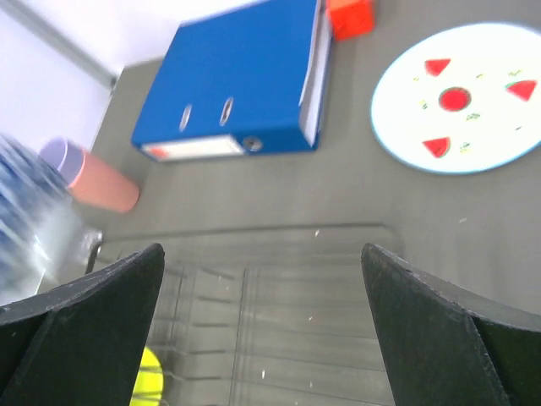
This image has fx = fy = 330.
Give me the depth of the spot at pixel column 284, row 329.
40.9 centimetres
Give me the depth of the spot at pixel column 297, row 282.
42.3 centimetres
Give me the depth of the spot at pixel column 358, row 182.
43.3 centimetres
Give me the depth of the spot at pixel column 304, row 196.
46.2 centimetres
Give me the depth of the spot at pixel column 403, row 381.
10.5 centimetres
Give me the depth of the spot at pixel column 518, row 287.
31.7 centimetres
